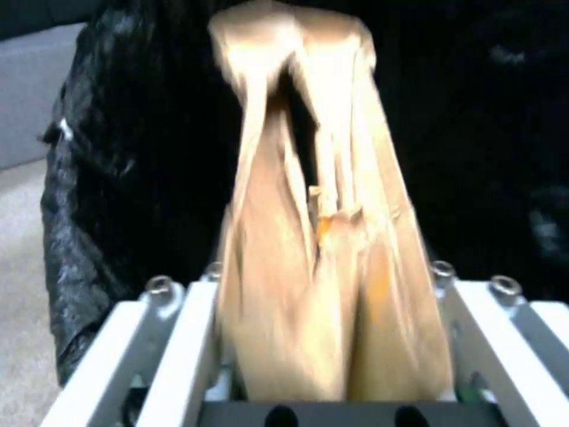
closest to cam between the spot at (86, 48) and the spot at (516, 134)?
The spot at (86, 48)
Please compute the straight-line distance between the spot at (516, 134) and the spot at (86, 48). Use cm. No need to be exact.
About 24 centimetres
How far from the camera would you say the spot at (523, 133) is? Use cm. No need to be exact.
About 16 centimetres
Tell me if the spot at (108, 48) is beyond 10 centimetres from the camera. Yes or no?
Yes
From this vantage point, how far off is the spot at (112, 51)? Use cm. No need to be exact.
About 15 centimetres
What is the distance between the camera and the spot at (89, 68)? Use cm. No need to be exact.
About 14 centimetres
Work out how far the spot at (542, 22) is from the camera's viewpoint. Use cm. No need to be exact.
About 15 centimetres
